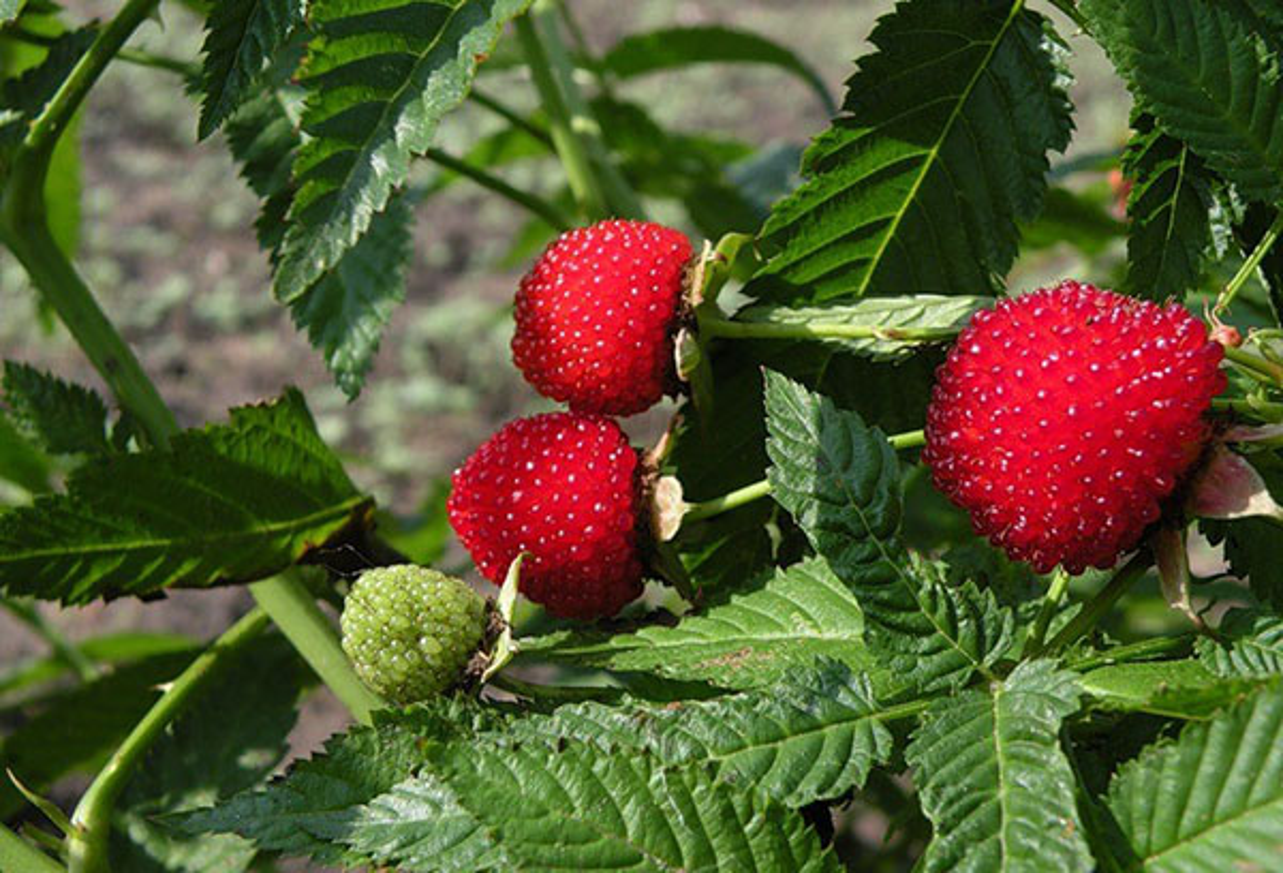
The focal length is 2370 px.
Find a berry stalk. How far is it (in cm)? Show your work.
Location: (764, 484)
Opposite edges: (683, 516), (924, 433)
Apparent size = sqrt((924 - 683)^2 + (516 - 433)^2) = 255 px
Real size: about 2.8 cm
Depth = focal length * real size / apparent size = 2370 * 2.8 / 255 = 26.0 cm
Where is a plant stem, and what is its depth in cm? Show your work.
Location: (820, 330)
Opposite edges: (700, 328), (956, 334)
Apparent size = sqrt((956 - 700)^2 + (334 - 328)^2) = 256 px
Real size: about 3.0 cm
Depth = focal length * real size / apparent size = 2370 * 3.0 / 256 = 27.8 cm
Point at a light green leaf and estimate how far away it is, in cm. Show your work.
Location: (747, 734)
Opposite edges: (507, 730), (888, 734)
Apparent size = sqrt((888 - 507)^2 + (734 - 730)^2) = 381 px
Real size: about 3.6 cm
Depth = focal length * real size / apparent size = 2370 * 3.6 / 381 = 22.4 cm
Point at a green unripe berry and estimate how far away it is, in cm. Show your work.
Location: (411, 632)
Opposite edges: (343, 634), (484, 628)
Apparent size = sqrt((484 - 343)^2 + (634 - 628)^2) = 141 px
Real size: about 1.5 cm
Depth = focal length * real size / apparent size = 2370 * 1.5 / 141 = 25.2 cm
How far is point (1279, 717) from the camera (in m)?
0.210
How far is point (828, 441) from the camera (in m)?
0.240
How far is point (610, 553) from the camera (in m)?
0.272
